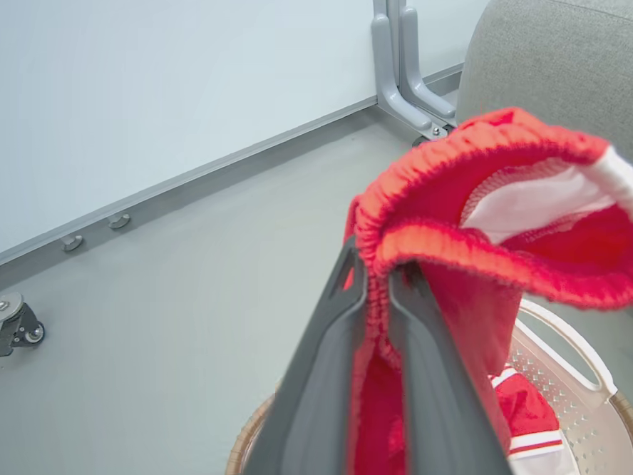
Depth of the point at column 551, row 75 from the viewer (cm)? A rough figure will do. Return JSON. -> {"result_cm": 36}
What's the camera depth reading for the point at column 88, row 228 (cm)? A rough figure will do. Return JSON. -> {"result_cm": 73}
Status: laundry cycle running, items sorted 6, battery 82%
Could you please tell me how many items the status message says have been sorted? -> The status message says 6 items have been sorted.
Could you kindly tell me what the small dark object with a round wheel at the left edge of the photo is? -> A caster wheel
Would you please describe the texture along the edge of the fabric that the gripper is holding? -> The edge is gathered and ruffled, as if it were elasticated.
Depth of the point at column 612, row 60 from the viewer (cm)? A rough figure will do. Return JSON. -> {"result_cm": 30}
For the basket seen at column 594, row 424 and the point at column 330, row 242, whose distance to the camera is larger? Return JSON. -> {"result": "point at column 330, row 242"}
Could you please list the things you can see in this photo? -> I can see a red and white garment held by a gripper, a basket with clothing in it, a white panel, caster wheels, metal legs and a grey rounded object on a grey floor.
